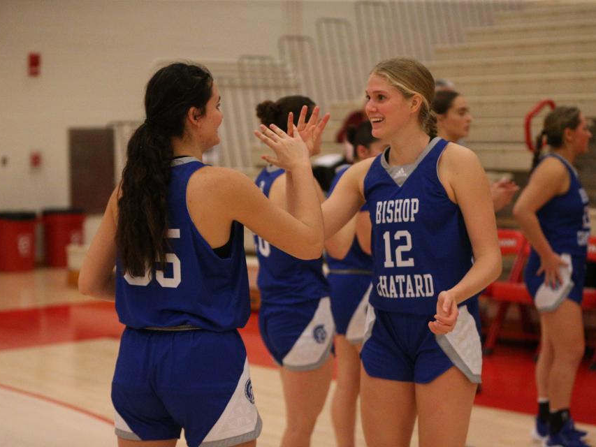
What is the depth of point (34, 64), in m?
24.406
